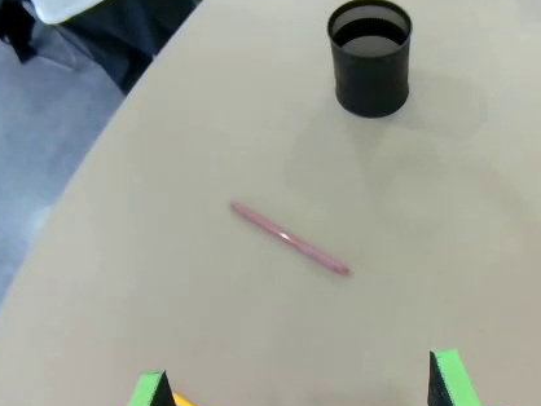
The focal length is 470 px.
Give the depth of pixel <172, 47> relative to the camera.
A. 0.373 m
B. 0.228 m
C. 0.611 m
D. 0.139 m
C
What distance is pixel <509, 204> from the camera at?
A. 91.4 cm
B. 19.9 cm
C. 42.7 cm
C
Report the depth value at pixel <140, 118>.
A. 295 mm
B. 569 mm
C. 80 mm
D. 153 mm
B
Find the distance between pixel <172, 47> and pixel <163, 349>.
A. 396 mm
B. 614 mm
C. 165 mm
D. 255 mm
A
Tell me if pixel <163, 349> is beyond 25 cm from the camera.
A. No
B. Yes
B
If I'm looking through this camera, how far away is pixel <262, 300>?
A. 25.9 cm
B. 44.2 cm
B
